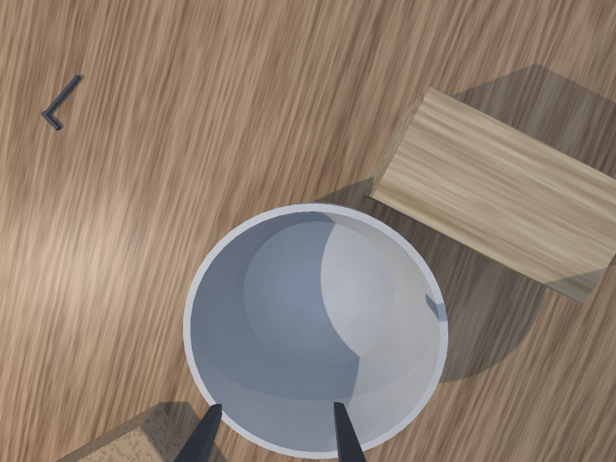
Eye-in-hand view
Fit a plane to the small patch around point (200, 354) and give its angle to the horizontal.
89 deg.
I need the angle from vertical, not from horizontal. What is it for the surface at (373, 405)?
4 deg.
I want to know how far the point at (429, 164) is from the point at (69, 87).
21 cm.
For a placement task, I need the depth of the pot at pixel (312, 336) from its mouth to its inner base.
6 cm.
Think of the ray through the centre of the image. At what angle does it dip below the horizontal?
82 deg.
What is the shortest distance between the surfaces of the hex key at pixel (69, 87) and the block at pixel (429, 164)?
17 cm.
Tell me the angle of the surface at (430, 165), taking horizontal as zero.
0 deg.
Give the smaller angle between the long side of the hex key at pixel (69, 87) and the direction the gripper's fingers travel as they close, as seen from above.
44 deg.
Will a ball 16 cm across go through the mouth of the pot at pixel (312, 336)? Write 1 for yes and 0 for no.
0
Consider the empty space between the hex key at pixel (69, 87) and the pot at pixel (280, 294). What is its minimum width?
13 cm.
